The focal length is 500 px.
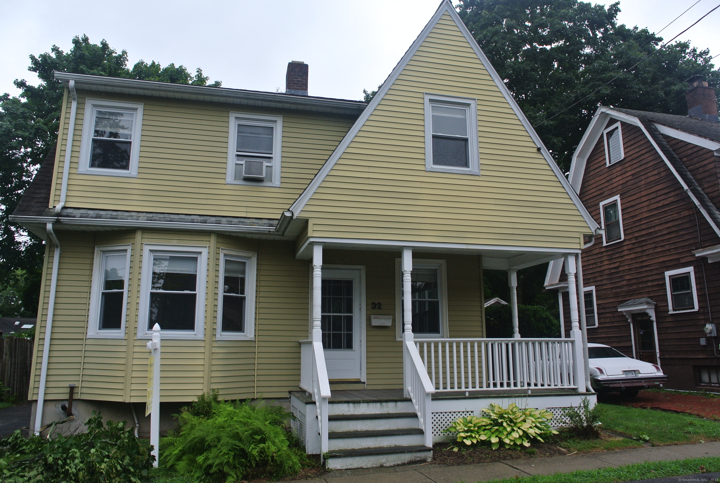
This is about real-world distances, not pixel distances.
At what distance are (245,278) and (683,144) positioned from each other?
13557mm

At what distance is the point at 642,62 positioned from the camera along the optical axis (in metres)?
25.1

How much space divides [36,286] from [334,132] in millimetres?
16424

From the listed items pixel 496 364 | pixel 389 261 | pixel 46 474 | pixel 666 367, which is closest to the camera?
pixel 46 474

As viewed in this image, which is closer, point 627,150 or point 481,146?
point 481,146

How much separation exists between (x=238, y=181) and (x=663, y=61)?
2582 cm

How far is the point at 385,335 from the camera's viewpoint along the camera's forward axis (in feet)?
32.8

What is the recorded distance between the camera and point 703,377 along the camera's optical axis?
13875 mm

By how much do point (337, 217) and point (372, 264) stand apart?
2141 mm

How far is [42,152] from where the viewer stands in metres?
19.3

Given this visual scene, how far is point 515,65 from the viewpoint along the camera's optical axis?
2639 centimetres

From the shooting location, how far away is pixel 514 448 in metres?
7.54

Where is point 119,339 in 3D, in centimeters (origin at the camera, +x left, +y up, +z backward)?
(426, -173, -887)

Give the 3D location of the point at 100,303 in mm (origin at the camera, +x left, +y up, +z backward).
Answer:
(4746, -1139, -9180)

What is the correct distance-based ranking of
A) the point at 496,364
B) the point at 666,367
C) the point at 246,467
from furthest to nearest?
the point at 666,367 → the point at 496,364 → the point at 246,467

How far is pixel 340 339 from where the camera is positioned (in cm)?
990

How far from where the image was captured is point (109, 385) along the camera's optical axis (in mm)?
8695

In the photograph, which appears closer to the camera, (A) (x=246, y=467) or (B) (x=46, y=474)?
(B) (x=46, y=474)

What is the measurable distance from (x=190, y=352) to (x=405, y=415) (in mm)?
3963

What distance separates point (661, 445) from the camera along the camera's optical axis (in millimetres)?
7859

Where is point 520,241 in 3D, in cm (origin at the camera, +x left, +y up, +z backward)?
(-294, 1, -916)

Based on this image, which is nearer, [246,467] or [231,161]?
[246,467]

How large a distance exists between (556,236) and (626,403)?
567cm
